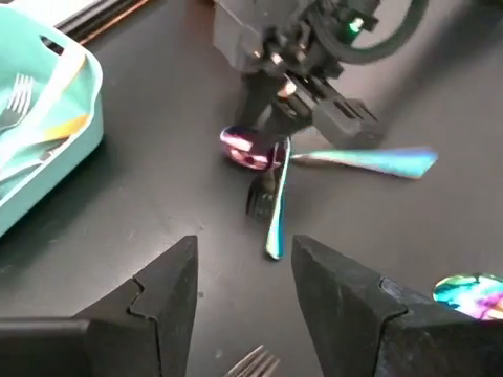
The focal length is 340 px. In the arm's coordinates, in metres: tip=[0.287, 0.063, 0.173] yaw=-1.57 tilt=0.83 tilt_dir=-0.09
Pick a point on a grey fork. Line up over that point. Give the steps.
Grey fork: at (259, 362)
Where the gripper would land: (206, 320)
Offset right in the picture: about 0.041 m
Offset up in the picture: about -0.031 m
Picture right, in the arm's axes = (cos(yaw), sin(yaw)) = (cos(-1.57), sin(-1.57)) = (0.001, -1.000)
Picture up, in the arm's axes = (-sin(yaw), cos(yaw)) = (1.000, 0.001)
Move = offset right * picture right + offset up * picture up = 0.041 * (0.001, -1.000) + (-0.031) * (1.000, 0.001) = (-0.031, -0.041) m
Goal = tip + move = (0.287, 0.063) + (-0.031, -0.041) = (0.256, 0.022) m
Length of the move = sqrt((-0.031)^2 + (-0.041)^2) = 0.051 m
Lined up already (within 0.02 m)? 0.051 >= 0.02, so no
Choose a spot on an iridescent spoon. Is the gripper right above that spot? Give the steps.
Iridescent spoon: at (482, 296)
Where the gripper would land: (206, 320)
Offset right in the picture: about 0.232 m
Offset up in the picture: about 0.018 m
Picture right, in the arm's axes = (cos(yaw), sin(yaw)) = (cos(-1.57), sin(-1.57)) = (0.001, -1.000)
Picture up, in the arm's axes = (-sin(yaw), cos(yaw)) = (1.000, 0.001)
Move = offset right * picture right + offset up * picture up = 0.232 * (0.001, -1.000) + 0.018 * (1.000, 0.001) = (0.018, -0.232) m
Goal = tip + move = (0.287, 0.063) + (0.018, -0.232) = (0.305, -0.169) m
Length of the move = sqrt(0.018^2 + (-0.232)^2) = 0.233 m
Lined up (within 0.02 m)? 0.233 >= 0.02, so no
